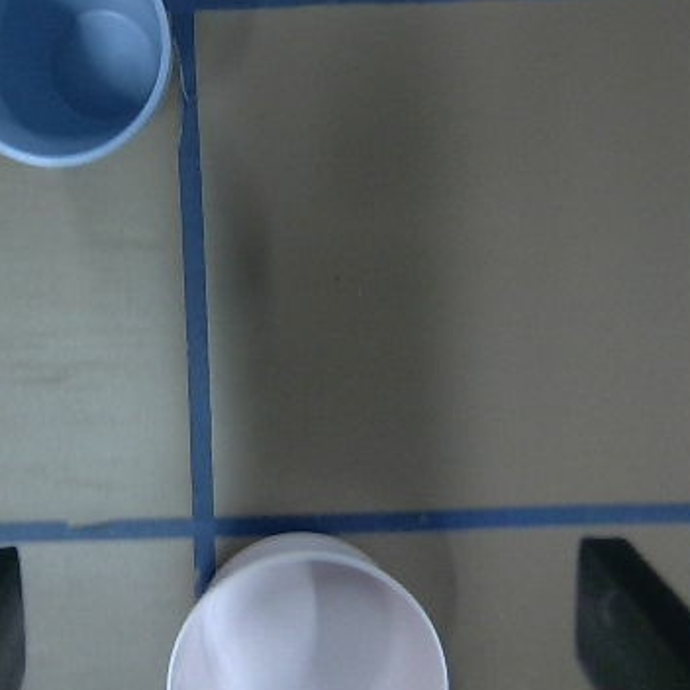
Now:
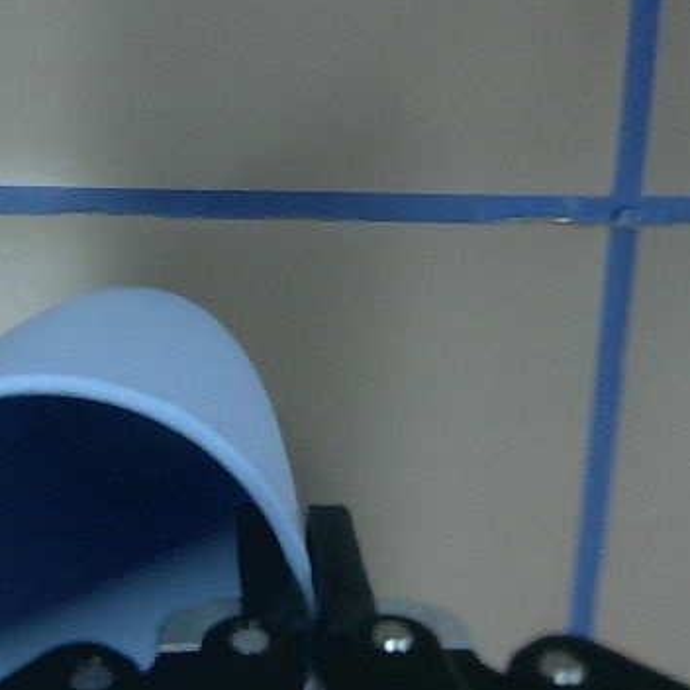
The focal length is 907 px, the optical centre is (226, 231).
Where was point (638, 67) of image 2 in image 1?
out of view
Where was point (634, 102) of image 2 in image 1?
out of view
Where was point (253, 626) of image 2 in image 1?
on the gripper
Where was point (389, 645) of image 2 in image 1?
on the gripper
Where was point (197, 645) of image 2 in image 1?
on the gripper
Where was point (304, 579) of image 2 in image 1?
on the gripper
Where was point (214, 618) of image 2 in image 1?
on the gripper
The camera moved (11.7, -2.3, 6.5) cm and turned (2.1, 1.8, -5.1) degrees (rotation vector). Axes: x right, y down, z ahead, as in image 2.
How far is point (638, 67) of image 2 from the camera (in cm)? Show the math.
Match in image 1: out of view, so can't triangulate
Depth by eye ≈ 30.1 cm
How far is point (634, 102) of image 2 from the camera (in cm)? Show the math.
Match in image 1: out of view, so can't triangulate
Depth by eye ≈ 30.2 cm
